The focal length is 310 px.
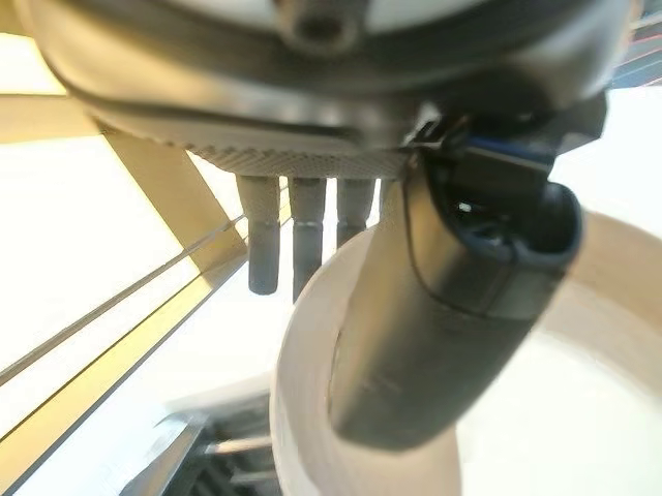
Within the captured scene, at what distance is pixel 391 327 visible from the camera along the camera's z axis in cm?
6.5

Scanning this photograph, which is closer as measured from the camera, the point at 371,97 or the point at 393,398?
the point at 371,97

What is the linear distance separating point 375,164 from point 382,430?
0.067 metres

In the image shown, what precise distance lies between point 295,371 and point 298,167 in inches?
2.59

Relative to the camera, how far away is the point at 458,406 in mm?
73

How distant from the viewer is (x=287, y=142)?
0.063 metres

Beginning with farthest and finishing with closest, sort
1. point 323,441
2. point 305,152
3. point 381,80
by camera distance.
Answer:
1. point 323,441
2. point 305,152
3. point 381,80

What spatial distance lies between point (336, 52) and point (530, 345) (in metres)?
0.133

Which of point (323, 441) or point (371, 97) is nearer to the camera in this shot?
point (371, 97)

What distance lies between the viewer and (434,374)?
6.7 centimetres

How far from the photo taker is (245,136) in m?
0.061

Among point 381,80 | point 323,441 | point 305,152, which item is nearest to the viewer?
point 381,80

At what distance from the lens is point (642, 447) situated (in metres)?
0.117

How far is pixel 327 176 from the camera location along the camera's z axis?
0.278 ft

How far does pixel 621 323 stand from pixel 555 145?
107mm

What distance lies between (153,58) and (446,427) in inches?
3.66

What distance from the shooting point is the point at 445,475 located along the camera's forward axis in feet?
0.398

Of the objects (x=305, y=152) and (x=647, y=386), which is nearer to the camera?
(x=305, y=152)

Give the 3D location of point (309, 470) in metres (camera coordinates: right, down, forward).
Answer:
(-0.011, 0.066, 0.099)

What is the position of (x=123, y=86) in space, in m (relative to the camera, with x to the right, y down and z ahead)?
(-0.032, -0.025, 0.045)

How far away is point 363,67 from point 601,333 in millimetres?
136

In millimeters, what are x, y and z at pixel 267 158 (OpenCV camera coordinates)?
(-19, -24, 74)

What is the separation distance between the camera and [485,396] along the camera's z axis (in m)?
0.127
